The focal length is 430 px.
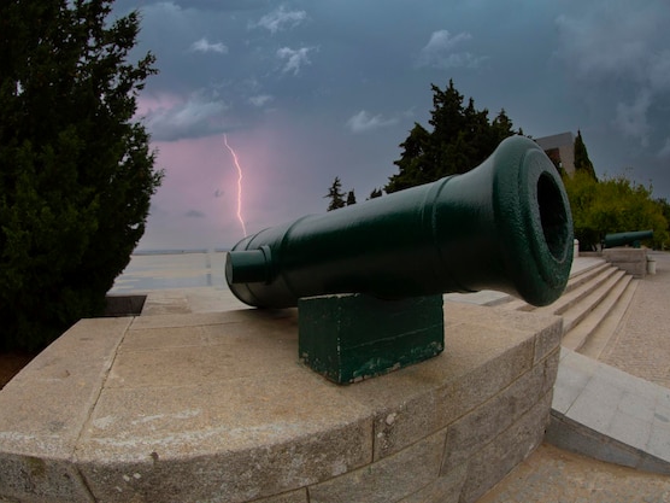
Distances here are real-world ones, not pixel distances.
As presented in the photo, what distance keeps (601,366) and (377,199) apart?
10.4ft

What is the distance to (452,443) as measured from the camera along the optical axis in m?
1.81

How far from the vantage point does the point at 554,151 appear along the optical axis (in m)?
40.9

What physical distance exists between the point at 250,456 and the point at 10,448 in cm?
68

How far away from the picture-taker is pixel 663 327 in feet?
23.4

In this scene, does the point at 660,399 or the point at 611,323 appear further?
the point at 611,323

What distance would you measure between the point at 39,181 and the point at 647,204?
25.6m

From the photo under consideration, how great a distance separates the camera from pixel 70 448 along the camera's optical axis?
4.03ft

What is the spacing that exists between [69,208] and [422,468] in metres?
3.40

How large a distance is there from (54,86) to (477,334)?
4.38 metres

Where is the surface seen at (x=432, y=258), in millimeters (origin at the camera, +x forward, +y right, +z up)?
(1437, 326, -24)

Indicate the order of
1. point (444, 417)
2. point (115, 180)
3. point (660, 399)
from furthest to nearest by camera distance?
point (115, 180) > point (660, 399) > point (444, 417)

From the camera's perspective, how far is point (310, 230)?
82.2 inches

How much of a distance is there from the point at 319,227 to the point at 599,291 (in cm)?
989

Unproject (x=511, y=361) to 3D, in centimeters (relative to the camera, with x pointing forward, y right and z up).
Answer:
(220, 91, -56)

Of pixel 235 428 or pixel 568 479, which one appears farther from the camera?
pixel 568 479

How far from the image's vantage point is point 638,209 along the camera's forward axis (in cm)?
2088

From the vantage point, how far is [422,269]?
4.93 feet

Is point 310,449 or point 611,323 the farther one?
point 611,323

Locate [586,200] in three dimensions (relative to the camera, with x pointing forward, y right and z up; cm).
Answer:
(2392, 1408, 283)

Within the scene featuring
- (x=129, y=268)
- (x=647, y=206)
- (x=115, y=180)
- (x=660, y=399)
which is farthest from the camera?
(x=647, y=206)

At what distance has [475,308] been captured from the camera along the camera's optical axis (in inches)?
135

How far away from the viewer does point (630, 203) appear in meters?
21.0
